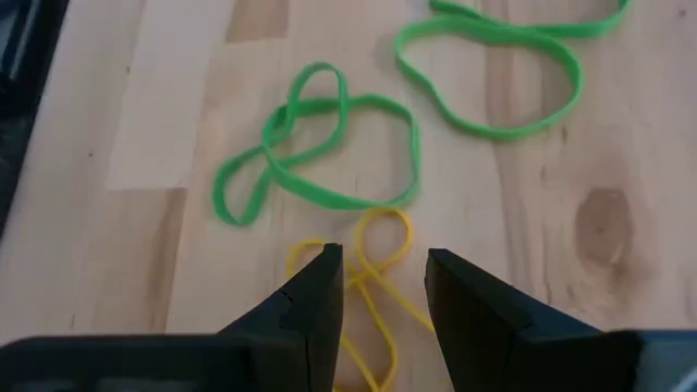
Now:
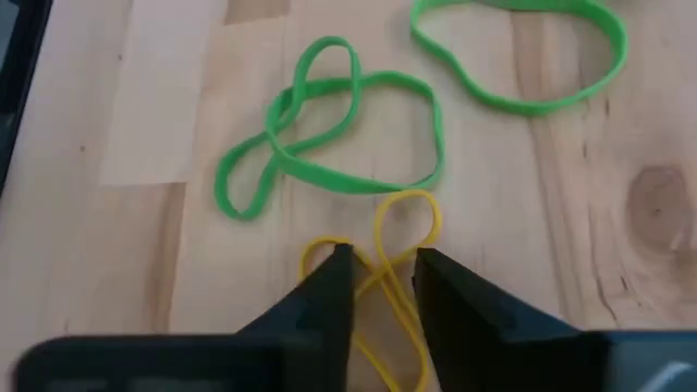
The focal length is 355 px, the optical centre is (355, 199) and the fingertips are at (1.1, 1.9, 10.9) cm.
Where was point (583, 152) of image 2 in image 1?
[541, 175]
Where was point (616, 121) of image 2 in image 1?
[572, 148]
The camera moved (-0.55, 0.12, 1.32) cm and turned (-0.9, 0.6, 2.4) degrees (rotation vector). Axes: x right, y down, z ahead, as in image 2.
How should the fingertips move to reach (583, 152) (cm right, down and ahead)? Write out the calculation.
Match in image 1: (541, 175)
Lens distortion: small
With the camera's turn undone = (541, 175) rotated by (0.9, -0.6, -2.4) degrees = (535, 162)
Disparity in x = 535 - 583 = -48 px
Pixels from centre = 535 - 355 = 180 px
Depth = (focal length * move right - pixels from centre * move ahead) / disparity = (355 * (-0.55) - 180 * 1.32) / (-48) = (-195.25 - 237.6) / (-48) = -432.85 / (-48) = 9.0 cm
Right of the camera = (x - centre x) * depth / focal length = (583 - 355) * 9.0 / 355 = 5.8 cm
Down from the camera = (y - centre y) * depth / focal length = (152 - 199) * 9.0 / 355 = -1.2 cm
Offset = (right, down, depth) - fingertips = (5.8, -1.2, 9.0) - (1.1, 1.9, 10.9) = (4.7, -3.1, -1.9) cm
Between the fingers? no
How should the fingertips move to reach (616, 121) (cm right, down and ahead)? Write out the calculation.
Match in image 1: (572, 148)
Lens distortion: small
With the camera's turn undone = (572, 148) rotated by (0.9, -0.6, -2.4) degrees = (565, 134)
Disparity in x = 565 - 616 = -51 px
Pixels from centre = 565 - 355 = 210 px
Depth = (focal length * move right - pixels from centre * move ahead) / disparity = (355 * (-0.55) - 210 * 1.32) / (-51) = (-195.25 - 277.2) / (-51) = -472.45 / (-51) = 9.3 cm
Right of the camera = (x - centre x) * depth / focal length = (616 - 355) * 9.3 / 355 = 6.8 cm
Down from the camera = (y - centre y) * depth / focal length = (121 - 199) * 9.3 / 355 = -2.0 cm
Offset = (right, down, depth) - fingertips = (6.8, -2.0, 9.3) - (1.1, 1.9, 10.9) = (5.7, -3.9, -1.6) cm
Between the fingers? no
